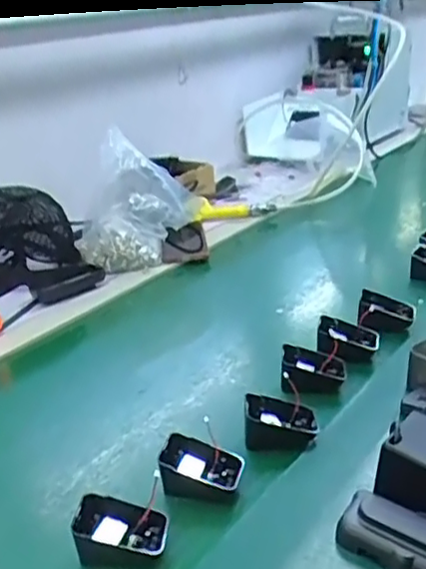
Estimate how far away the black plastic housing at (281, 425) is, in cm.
59.2
